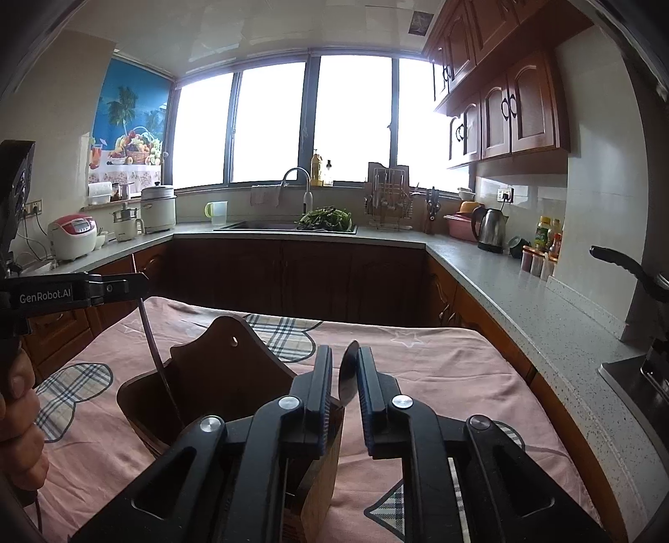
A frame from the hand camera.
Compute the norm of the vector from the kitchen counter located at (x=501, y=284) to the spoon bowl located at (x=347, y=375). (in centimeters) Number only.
71.3
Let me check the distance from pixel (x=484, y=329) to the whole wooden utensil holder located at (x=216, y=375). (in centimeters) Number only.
60.5
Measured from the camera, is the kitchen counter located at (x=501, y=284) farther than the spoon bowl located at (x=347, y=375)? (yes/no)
Yes
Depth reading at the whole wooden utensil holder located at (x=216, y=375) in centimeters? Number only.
15.2
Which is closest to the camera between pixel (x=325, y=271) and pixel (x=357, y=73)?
pixel (x=325, y=271)
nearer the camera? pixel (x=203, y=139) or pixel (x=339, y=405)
pixel (x=339, y=405)
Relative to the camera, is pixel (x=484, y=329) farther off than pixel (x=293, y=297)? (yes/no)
No
